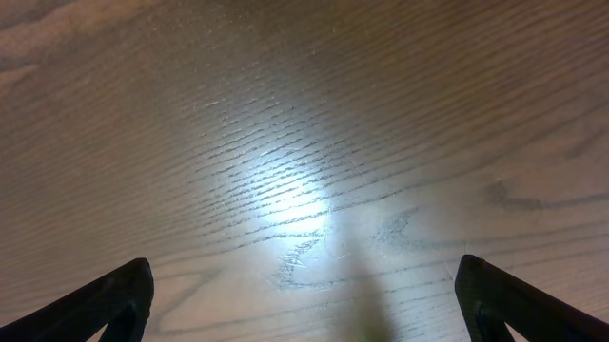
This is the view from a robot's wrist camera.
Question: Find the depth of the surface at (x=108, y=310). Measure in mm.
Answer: The surface at (x=108, y=310) sits about 77 millimetres away.

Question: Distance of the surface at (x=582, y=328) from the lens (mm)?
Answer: It's about 58 millimetres away.

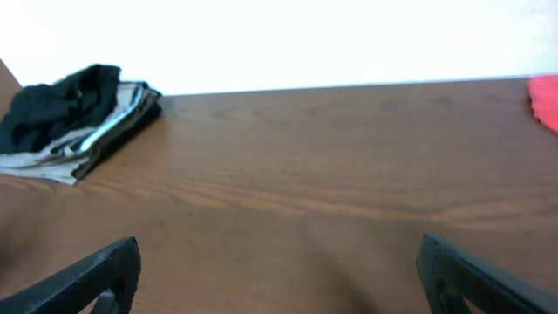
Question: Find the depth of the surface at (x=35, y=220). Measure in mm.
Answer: The surface at (x=35, y=220) sits about 418 millimetres away.

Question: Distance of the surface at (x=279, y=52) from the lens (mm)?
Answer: It's about 559 millimetres away.

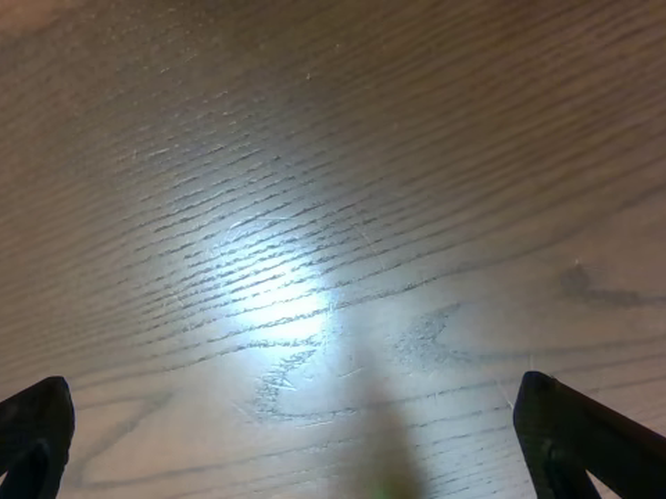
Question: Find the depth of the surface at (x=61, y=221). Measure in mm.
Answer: The surface at (x=61, y=221) sits about 195 millimetres away.

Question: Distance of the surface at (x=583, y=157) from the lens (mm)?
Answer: It's about 196 millimetres away.

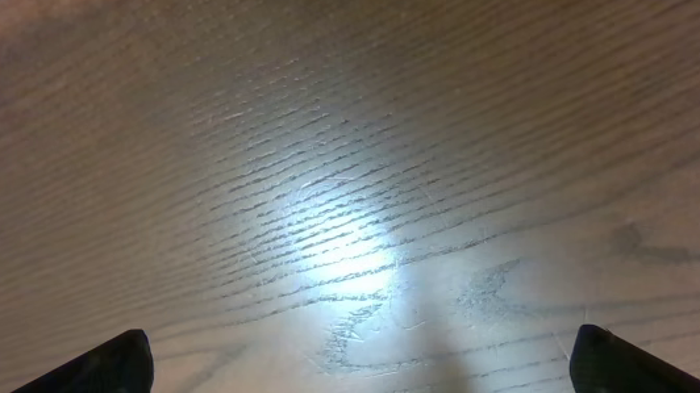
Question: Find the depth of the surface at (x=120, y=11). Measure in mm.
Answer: The surface at (x=120, y=11) sits about 177 millimetres away.

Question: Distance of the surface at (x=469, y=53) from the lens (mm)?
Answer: It's about 176 millimetres away.

